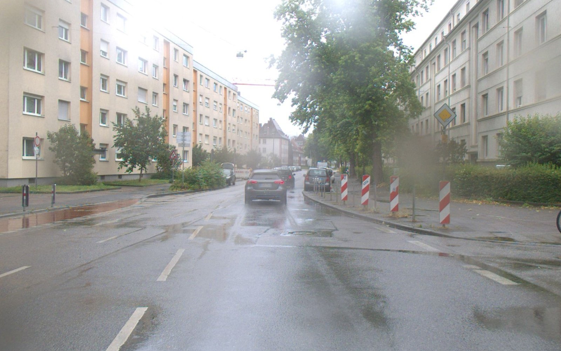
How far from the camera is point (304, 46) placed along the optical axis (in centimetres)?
4176

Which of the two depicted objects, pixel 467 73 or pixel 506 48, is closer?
pixel 506 48

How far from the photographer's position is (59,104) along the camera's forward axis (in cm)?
4050

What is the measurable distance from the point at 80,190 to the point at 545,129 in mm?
24727

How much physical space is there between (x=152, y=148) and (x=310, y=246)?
2838cm

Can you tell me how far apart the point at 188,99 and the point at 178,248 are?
6122 centimetres

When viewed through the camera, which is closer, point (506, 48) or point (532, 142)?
point (532, 142)

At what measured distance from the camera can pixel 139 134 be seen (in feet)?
152

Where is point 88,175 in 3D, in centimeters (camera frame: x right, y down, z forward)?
(-1335, -2, 3916)

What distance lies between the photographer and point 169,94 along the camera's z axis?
6318cm

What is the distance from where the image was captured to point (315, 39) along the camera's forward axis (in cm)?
4079

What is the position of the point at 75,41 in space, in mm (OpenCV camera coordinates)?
(-15449, -9601, 42253)

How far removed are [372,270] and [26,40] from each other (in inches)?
1150

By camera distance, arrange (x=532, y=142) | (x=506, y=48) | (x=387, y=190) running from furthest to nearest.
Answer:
(x=506, y=48) > (x=532, y=142) > (x=387, y=190)

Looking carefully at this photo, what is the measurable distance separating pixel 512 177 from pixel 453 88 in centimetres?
3437

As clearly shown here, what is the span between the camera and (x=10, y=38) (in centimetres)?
3446

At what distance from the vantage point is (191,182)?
133 feet

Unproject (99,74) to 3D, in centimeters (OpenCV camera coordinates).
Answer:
(-1491, -788, 4630)

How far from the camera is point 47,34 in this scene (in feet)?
126

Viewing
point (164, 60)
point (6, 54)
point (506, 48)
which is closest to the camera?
point (6, 54)

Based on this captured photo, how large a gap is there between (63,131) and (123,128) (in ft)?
28.6

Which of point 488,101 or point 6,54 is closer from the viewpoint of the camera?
point 6,54

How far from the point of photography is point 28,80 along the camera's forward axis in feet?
119
